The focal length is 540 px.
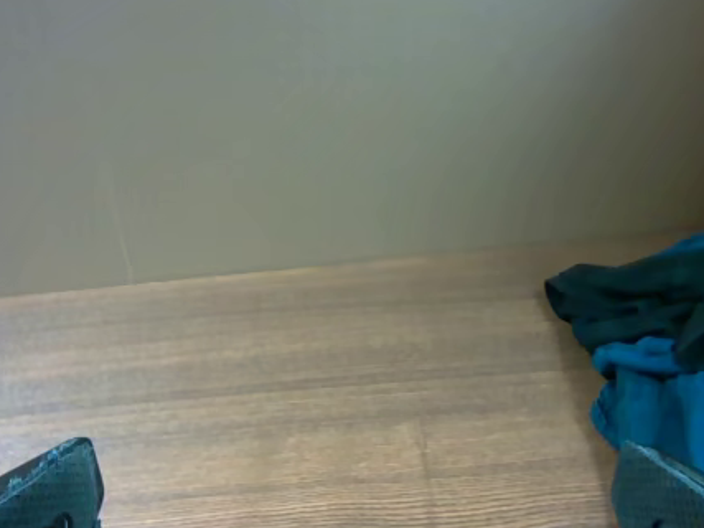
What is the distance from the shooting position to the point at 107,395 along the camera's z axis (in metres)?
0.439

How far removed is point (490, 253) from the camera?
0.630 meters

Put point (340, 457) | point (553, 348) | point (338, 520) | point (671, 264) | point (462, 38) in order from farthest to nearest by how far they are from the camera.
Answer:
point (462, 38) > point (553, 348) > point (671, 264) > point (340, 457) > point (338, 520)

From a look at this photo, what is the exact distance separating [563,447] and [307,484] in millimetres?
168

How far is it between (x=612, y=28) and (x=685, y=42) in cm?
8.5

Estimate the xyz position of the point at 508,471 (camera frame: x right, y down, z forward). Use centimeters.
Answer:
(9.9, 13.0, 33.1)

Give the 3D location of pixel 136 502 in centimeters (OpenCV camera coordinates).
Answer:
(-13.5, 15.0, 33.6)

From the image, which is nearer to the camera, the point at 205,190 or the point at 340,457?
the point at 340,457

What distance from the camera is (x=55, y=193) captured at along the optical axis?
574mm

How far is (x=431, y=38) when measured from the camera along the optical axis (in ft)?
1.735

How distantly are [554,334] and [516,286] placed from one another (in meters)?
0.095

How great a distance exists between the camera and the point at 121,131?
0.548m

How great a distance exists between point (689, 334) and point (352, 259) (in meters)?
0.383

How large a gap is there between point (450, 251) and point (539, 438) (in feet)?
1.045

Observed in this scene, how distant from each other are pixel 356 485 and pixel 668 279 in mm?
270

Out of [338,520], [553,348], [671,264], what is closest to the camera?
[338,520]

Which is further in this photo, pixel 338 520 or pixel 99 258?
pixel 99 258

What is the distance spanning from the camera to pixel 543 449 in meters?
0.344

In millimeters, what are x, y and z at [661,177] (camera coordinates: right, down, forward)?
(368, -103, 620)

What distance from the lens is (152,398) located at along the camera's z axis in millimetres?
432

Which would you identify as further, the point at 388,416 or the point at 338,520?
the point at 388,416

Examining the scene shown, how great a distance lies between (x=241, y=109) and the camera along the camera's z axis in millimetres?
547

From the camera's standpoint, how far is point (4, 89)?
52.2 centimetres
